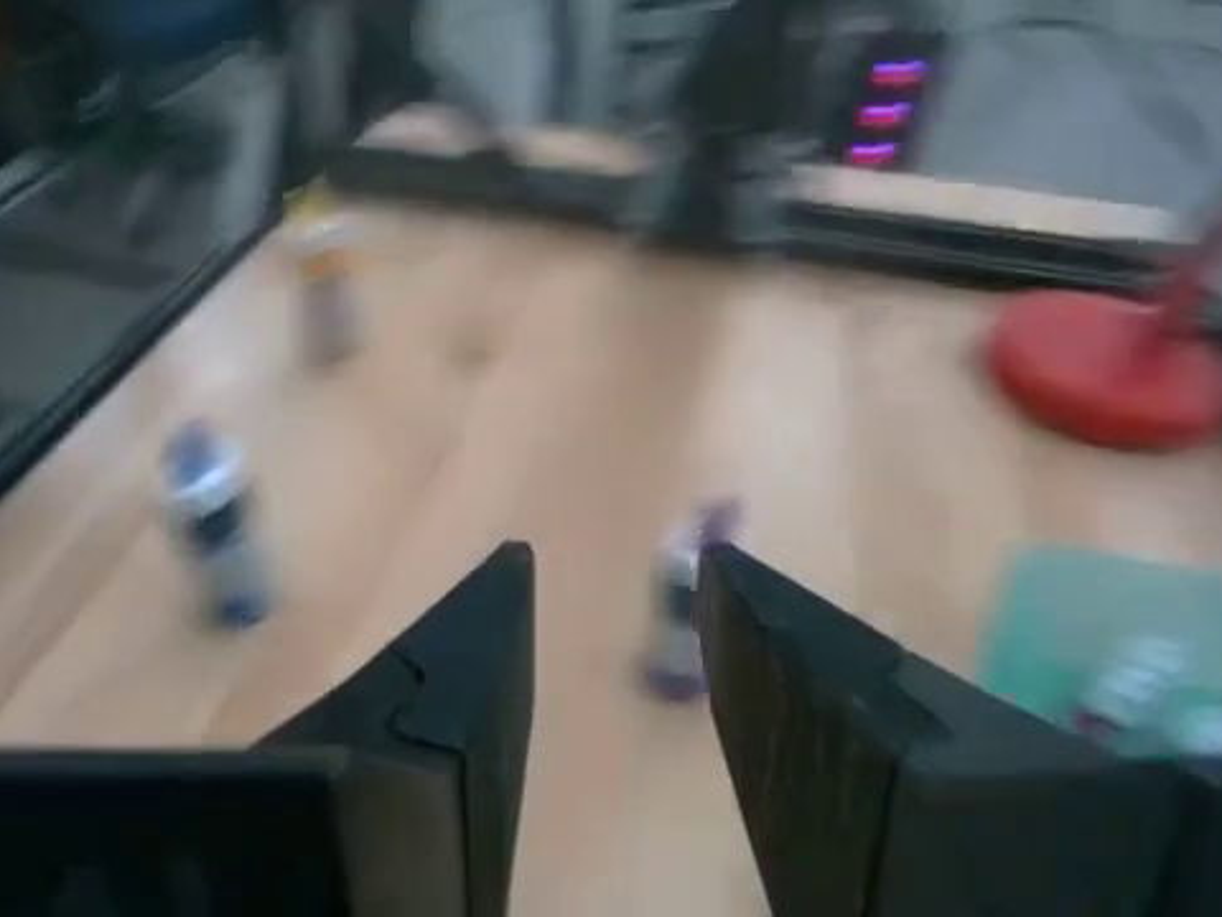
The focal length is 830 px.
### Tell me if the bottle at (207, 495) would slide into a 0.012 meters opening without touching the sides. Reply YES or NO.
NO

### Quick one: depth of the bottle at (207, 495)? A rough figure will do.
0.35 meters

